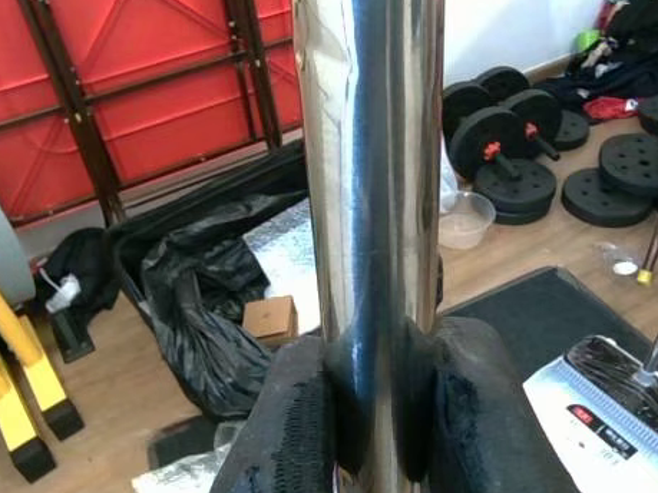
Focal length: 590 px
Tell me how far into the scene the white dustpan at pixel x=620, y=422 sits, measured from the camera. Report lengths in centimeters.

90 centimeters

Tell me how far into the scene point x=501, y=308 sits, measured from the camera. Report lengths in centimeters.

114 centimeters

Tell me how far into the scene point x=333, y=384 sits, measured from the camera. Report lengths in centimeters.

9 centimeters

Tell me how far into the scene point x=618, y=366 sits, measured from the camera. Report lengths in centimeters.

94 centimeters

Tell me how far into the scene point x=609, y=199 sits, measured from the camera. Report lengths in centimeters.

132 centimeters

